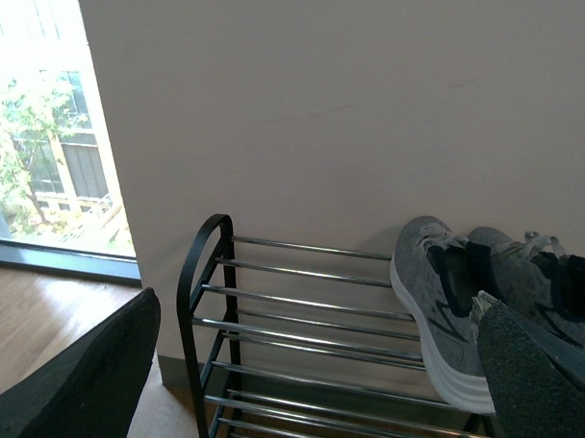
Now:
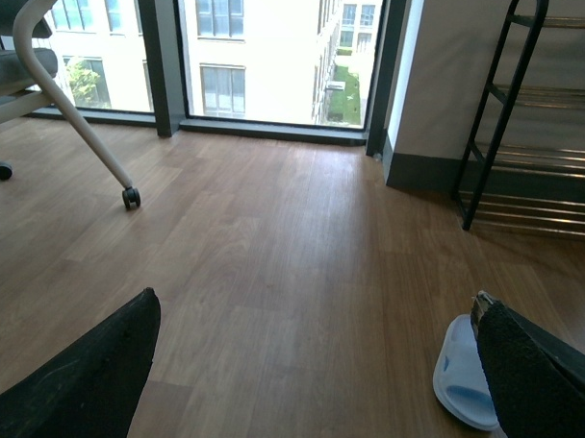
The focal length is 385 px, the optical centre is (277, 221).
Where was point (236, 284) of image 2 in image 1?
hidden
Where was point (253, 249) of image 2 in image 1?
hidden
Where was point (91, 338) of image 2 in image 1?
on the gripper
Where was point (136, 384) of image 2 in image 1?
on the gripper
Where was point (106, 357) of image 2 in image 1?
on the gripper
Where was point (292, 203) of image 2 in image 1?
hidden
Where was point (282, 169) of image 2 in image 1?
hidden
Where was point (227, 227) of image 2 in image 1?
hidden
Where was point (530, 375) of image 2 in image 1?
on the gripper
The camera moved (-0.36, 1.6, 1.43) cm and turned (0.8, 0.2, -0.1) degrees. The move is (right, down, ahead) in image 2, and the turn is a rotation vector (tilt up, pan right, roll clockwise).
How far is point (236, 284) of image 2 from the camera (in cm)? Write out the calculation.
In image 1: hidden, so can't triangulate
Depth by eye ≈ 80.8 cm
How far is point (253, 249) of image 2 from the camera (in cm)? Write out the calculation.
In image 1: hidden, so can't triangulate
Depth by eye ≈ 91.6 cm
